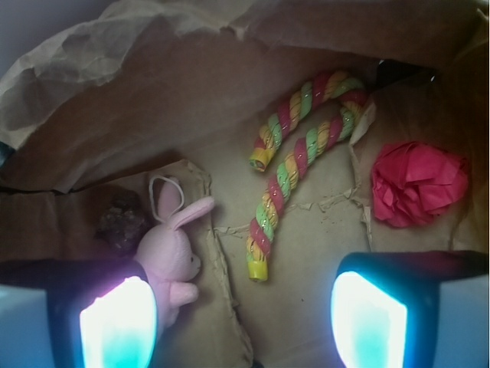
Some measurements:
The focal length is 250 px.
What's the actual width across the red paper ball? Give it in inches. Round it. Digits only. 2
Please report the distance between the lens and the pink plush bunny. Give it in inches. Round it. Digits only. 6
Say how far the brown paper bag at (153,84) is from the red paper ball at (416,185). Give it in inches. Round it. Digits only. 6
